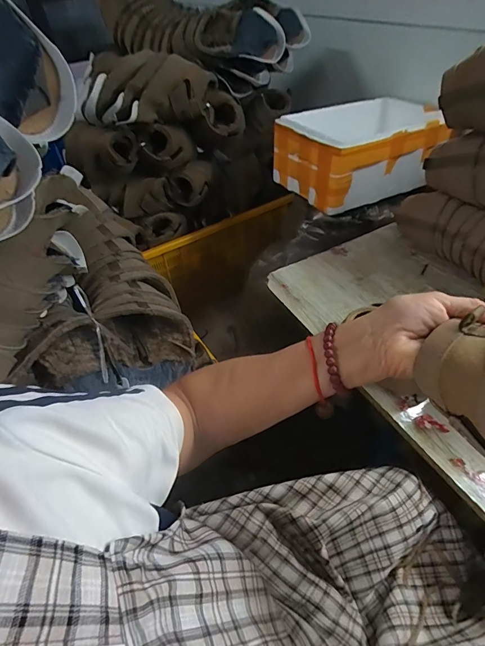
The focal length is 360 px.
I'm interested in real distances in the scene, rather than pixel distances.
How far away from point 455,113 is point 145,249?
3.073 ft

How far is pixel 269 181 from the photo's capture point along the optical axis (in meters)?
1.40

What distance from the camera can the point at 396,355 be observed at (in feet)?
0.96

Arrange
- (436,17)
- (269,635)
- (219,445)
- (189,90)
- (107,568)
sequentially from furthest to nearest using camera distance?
1. (436,17)
2. (189,90)
3. (219,445)
4. (269,635)
5. (107,568)

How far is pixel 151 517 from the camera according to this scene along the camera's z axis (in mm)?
242

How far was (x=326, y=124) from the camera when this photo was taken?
1.06 m

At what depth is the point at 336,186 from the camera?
0.86 meters

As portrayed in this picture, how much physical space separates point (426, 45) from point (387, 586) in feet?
5.97

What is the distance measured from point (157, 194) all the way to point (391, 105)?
0.78 meters

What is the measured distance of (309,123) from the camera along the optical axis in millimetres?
1030

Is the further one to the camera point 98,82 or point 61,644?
point 98,82

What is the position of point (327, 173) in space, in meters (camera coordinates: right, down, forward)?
(0.199, -0.349, 0.851)

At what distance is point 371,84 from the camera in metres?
1.56

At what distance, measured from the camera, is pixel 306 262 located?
851 mm

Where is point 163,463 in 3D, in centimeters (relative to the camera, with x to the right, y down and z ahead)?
(-6.4, 11.3, 29.3)

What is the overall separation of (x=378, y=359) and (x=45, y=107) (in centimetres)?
52.8

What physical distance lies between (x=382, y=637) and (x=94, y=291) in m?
0.69

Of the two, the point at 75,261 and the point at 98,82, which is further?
the point at 98,82

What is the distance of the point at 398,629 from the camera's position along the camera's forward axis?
0.43m

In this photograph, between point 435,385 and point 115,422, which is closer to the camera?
point 115,422

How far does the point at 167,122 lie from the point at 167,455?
1.01m

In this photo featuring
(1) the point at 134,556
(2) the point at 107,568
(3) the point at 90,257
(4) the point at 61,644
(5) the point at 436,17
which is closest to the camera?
(4) the point at 61,644

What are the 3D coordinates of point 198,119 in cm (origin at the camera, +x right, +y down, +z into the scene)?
(-12.4, -58.0, 103.6)
